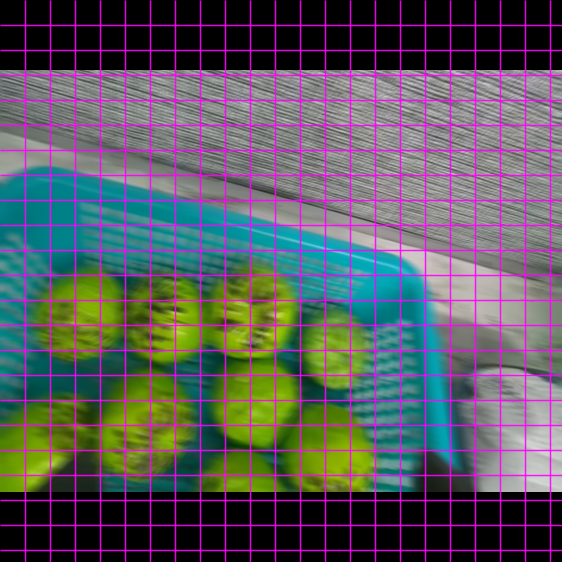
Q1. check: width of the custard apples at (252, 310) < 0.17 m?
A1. Yep

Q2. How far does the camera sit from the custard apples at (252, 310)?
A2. About 0.277 m

